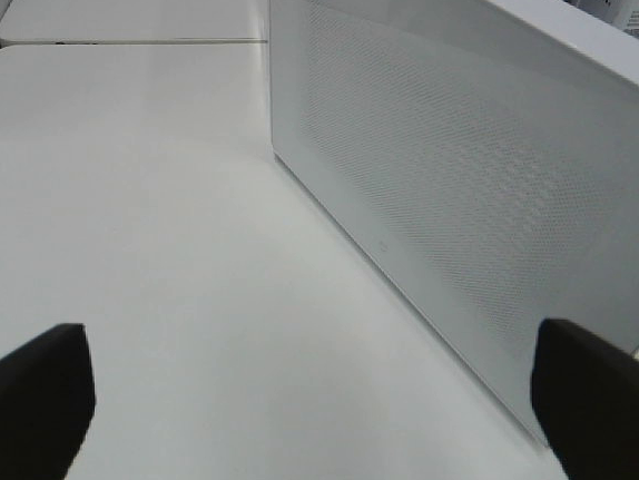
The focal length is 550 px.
How far off is the surface at (318, 284) from whoever took this picture?
a) 44.3 centimetres
b) 72.4 centimetres
a
Determine whether the surface at (448, 470) or the surface at (55, 164) is closer to the camera.
a) the surface at (55, 164)
b) the surface at (448, 470)
b
Find the depth of the surface at (502, 419).
a) 68.2 centimetres
b) 37.7 centimetres
b
